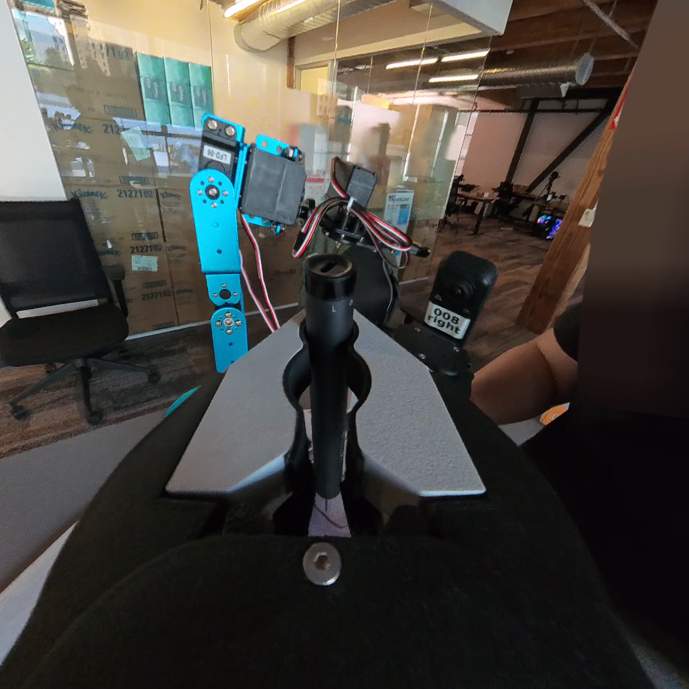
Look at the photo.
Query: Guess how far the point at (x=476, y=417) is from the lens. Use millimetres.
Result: 82 mm
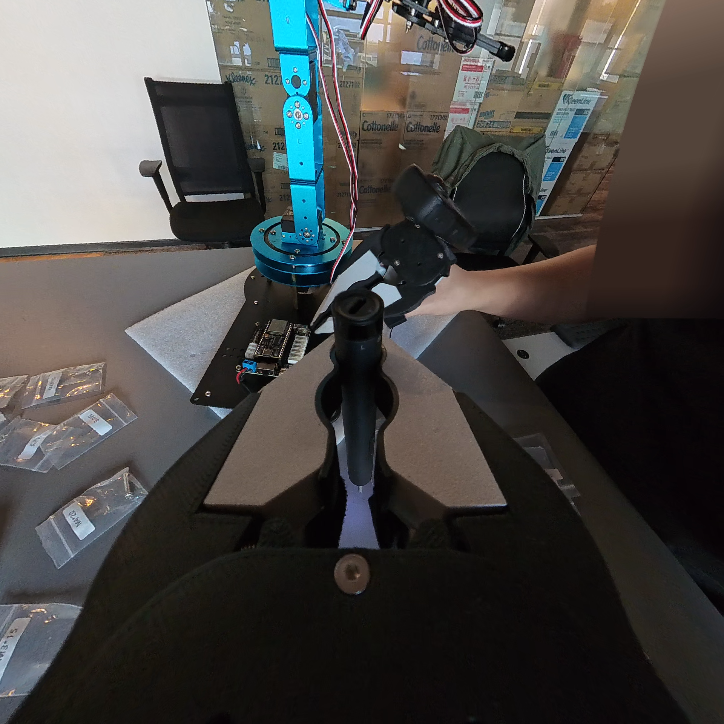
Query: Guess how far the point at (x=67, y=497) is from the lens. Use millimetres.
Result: 236 mm
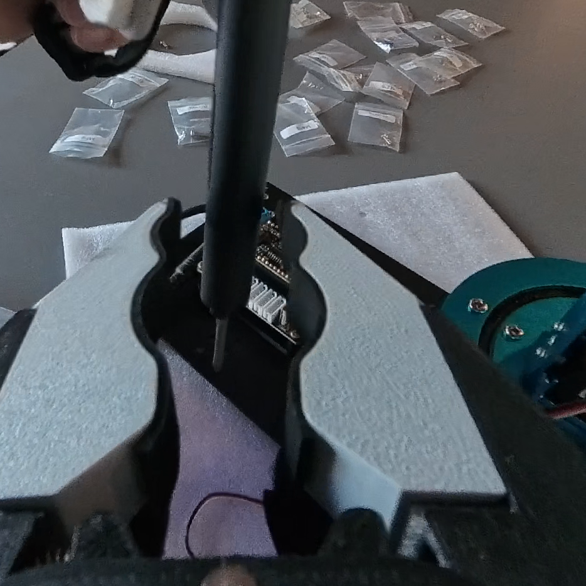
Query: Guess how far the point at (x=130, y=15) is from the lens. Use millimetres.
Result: 113 mm
